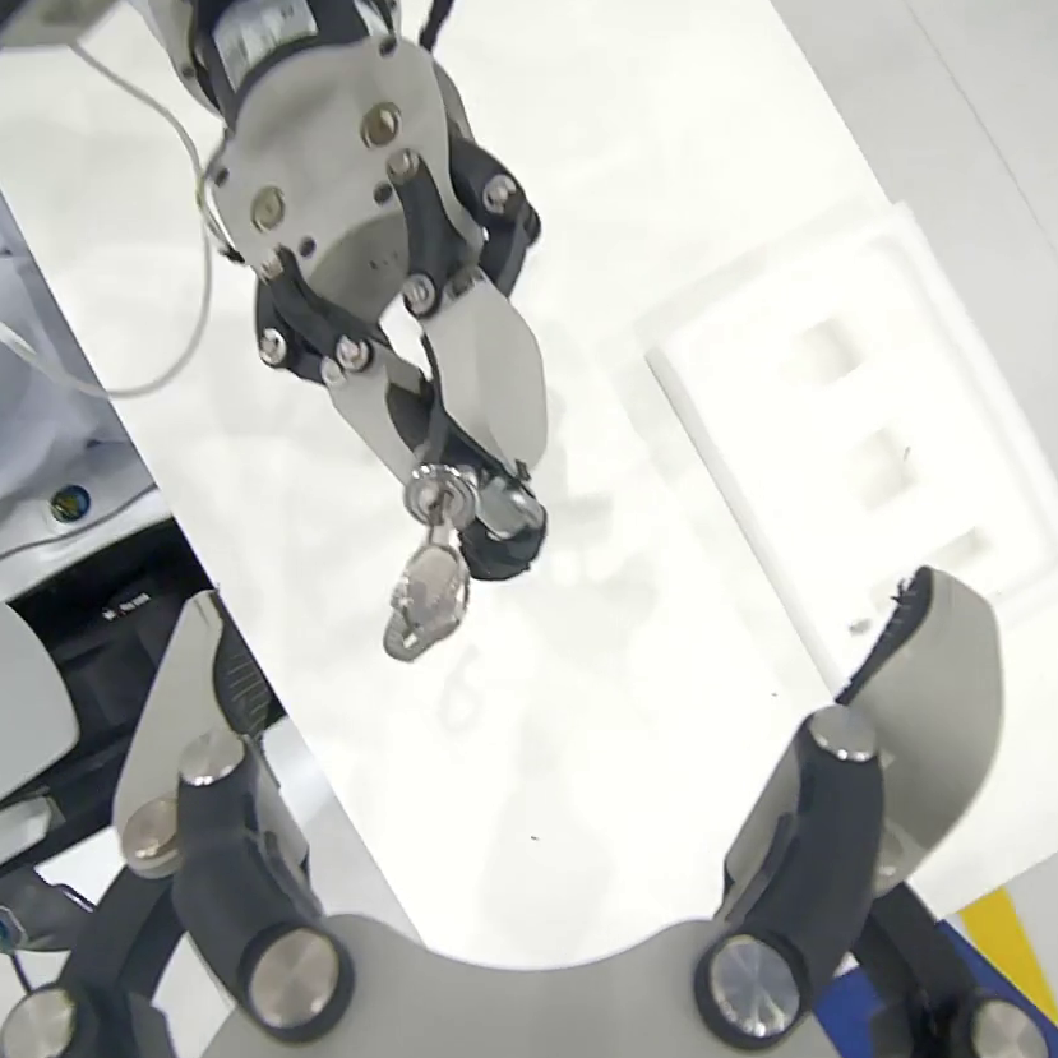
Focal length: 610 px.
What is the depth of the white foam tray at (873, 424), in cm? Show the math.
Physical span ≈ 21.8 cm
Edges: (741, 524), (1001, 378)
Span in pixels = sqrt((1001 - 741)^2 + (524 - 378)^2) = 298 px
Distance from the camera = focal length * physical span / span in pixels = 610 * 21.8 / 298 = 44.6 cm
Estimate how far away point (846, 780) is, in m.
0.073
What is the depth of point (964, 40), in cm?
102.4
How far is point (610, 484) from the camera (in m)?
0.467
